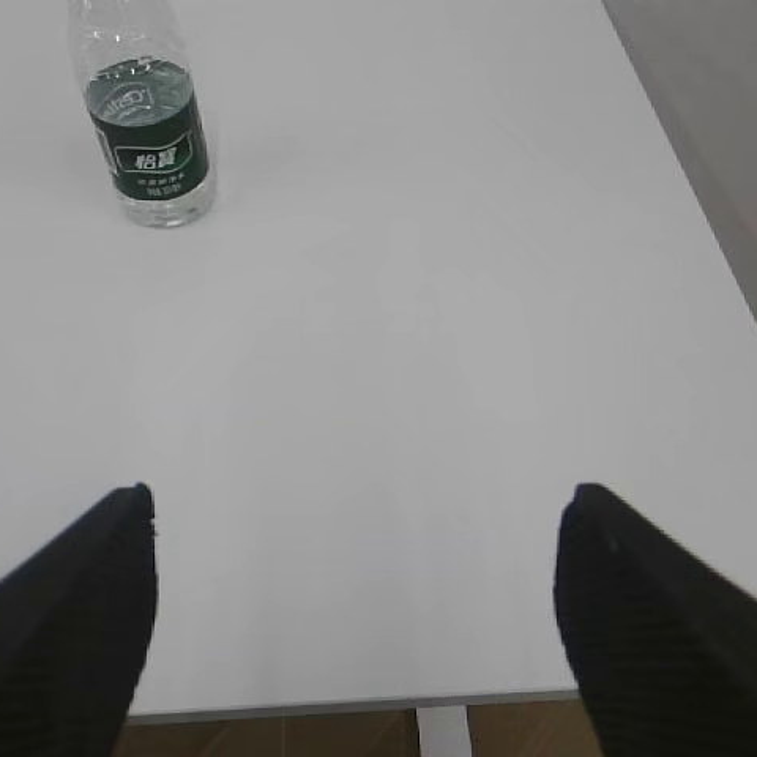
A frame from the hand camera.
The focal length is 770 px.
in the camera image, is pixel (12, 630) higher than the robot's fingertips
No.

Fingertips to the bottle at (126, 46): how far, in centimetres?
~34.0 cm.

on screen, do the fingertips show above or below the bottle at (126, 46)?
Below.

